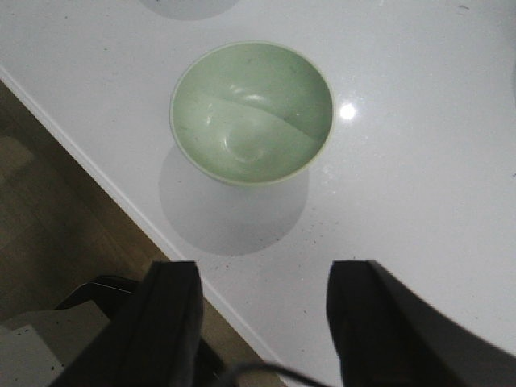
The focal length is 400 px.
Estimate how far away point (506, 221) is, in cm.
35.4
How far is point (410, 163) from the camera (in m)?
0.373
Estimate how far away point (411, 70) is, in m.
0.410
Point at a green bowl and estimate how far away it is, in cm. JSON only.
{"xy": [251, 106], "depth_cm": 36.7}
